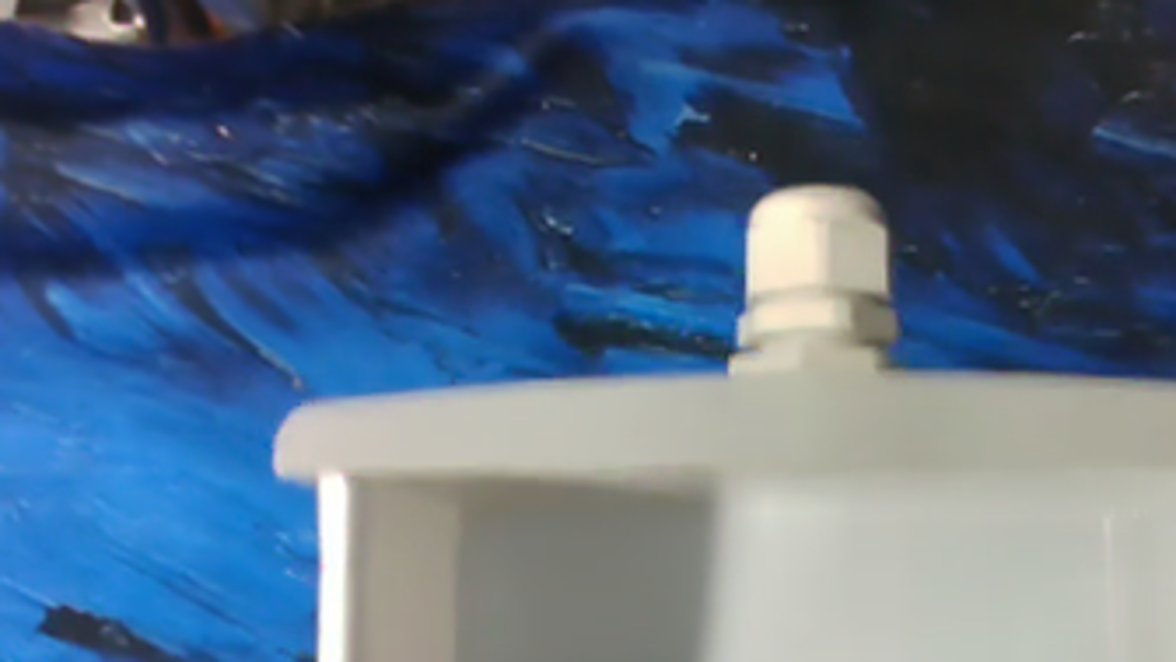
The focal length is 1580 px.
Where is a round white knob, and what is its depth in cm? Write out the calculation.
Location: (817, 292)
Endpoints: (747, 278), (887, 278)
Apparent size = 887 − 747 = 140 px
Real size ≈ 2.4 cm
Distance from the camera = focal length × real size ÷ apparent size = 1580 × 2.4 ÷ 140 = 27.1 cm
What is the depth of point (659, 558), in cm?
32.3
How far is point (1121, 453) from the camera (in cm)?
24.6
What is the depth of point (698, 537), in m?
0.323
